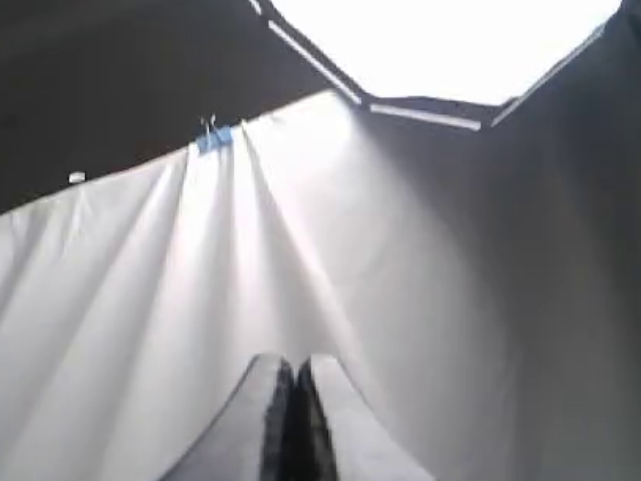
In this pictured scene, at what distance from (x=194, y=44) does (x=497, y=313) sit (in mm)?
1557

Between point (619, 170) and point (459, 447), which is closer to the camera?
point (459, 447)

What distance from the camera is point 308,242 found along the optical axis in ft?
2.266

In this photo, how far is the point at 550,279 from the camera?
61.6 cm

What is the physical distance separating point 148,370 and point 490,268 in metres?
0.293

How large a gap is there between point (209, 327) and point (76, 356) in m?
0.114

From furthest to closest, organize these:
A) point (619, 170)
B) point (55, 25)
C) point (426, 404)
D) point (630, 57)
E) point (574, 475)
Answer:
point (55, 25), point (630, 57), point (619, 170), point (426, 404), point (574, 475)

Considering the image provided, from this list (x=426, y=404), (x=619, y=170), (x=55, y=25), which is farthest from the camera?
(x=55, y=25)

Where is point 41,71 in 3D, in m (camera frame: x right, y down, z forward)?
(-0.743, -0.450, 2.035)

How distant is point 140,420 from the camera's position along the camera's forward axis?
60.1cm

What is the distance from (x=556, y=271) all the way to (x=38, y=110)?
1676 millimetres

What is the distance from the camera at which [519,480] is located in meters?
0.555

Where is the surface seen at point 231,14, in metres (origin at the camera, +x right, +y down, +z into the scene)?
(-0.233, -0.591, 2.021)

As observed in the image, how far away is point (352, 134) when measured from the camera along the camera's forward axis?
0.744 m

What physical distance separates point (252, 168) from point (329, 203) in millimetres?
83

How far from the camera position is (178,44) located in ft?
6.573

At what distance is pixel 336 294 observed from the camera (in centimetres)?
66.1

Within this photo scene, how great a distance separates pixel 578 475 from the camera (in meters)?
0.532

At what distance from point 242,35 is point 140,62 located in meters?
0.276

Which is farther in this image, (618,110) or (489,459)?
(618,110)

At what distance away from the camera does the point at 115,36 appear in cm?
205.2

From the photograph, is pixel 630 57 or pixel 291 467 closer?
pixel 291 467

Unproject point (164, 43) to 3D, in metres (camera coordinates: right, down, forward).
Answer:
(-0.410, -0.518, 2.015)
